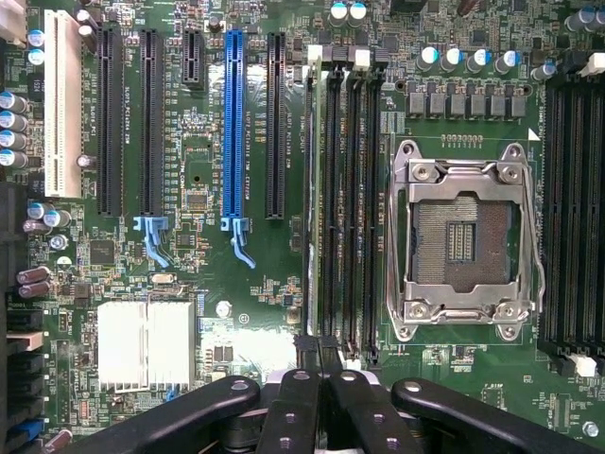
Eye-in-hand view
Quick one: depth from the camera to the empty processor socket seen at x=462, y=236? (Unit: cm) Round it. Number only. 19
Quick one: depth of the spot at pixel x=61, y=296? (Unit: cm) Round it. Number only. 19
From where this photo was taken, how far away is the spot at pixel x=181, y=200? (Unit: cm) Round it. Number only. 19
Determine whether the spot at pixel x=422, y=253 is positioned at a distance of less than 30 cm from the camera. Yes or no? yes
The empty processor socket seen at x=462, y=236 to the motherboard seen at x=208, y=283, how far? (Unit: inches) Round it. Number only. 5
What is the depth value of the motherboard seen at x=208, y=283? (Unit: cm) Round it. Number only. 19
